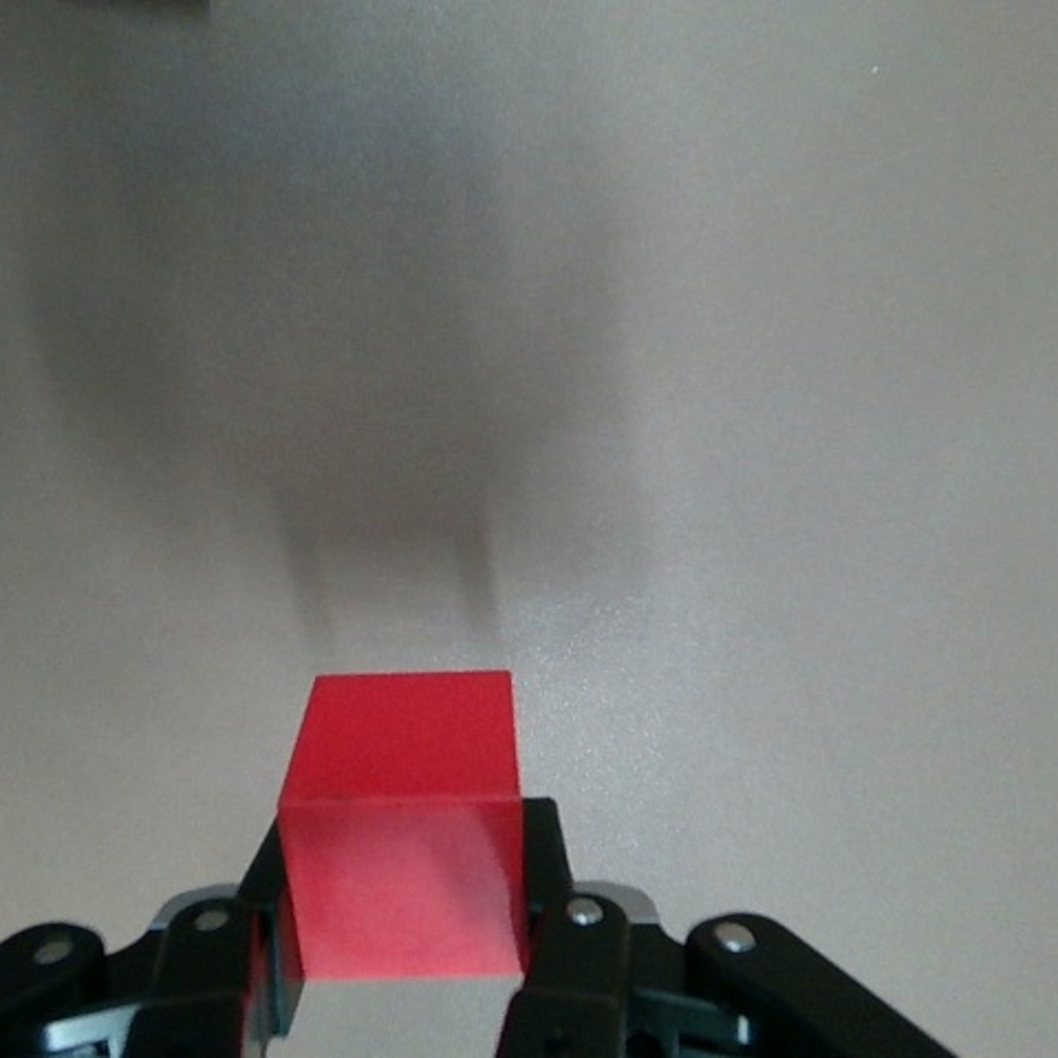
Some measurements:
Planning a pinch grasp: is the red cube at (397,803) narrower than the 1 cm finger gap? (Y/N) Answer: N
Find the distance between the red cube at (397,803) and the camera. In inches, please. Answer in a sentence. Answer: In this image, the depth of the red cube at (397,803) is roughly 5.0 in.
